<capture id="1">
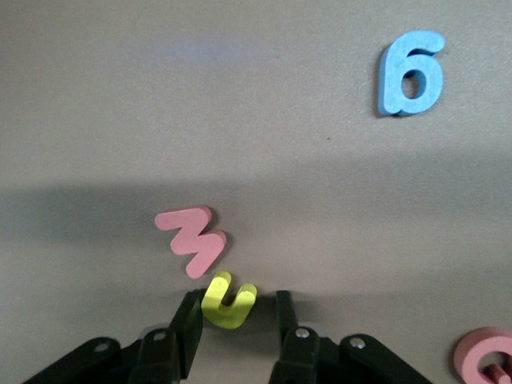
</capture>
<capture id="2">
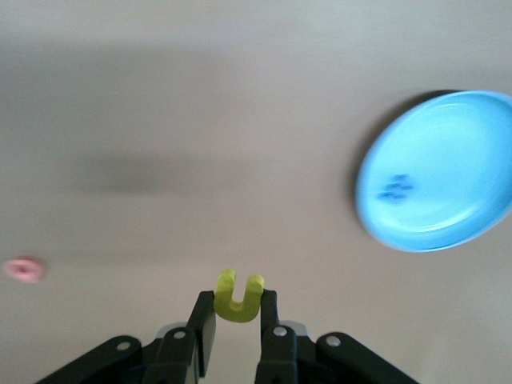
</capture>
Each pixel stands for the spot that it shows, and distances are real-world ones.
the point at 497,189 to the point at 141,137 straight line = 41 cm.
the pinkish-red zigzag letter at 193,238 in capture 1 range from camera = 15 cm.
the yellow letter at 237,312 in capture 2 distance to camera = 15 cm.
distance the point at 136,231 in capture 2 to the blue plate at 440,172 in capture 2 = 37 cm.
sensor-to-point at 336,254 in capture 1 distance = 15 cm.
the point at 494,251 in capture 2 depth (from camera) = 43 cm.
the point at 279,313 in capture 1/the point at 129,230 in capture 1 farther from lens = The point at 129,230 in capture 1.
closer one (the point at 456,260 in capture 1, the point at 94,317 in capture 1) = The point at 456,260 in capture 1.
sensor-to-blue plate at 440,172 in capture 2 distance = 36 cm.
